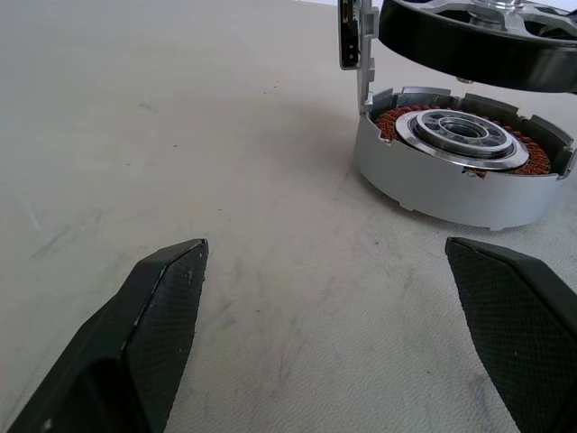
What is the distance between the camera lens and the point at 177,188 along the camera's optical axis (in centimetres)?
15.3

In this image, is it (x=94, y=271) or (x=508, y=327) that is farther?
(x=94, y=271)

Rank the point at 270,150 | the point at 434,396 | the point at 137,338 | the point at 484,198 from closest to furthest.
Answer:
the point at 137,338 < the point at 434,396 < the point at 484,198 < the point at 270,150

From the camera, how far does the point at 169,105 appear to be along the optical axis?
0.707ft

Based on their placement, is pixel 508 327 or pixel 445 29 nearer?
pixel 508 327

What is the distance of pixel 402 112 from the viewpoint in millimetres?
177

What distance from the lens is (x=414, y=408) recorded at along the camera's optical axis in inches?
3.53

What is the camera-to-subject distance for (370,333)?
4.18 inches

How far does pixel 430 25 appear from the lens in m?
0.109

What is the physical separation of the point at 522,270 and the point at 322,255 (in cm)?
6.9

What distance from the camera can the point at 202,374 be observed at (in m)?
0.091

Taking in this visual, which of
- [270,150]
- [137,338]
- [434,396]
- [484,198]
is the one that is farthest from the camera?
[270,150]

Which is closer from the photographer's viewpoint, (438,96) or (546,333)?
(546,333)

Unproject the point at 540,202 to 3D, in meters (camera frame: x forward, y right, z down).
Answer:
(0.139, 0.099, -0.007)

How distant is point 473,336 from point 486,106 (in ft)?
0.464

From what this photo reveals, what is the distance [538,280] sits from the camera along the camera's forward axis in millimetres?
68

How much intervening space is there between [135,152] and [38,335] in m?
0.102

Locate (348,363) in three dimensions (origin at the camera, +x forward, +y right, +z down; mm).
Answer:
(99, 16, 41)

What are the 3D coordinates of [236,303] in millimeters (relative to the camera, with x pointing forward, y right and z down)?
(110, -17, 26)

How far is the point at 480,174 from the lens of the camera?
0.429 ft

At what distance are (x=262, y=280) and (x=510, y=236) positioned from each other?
0.106 m
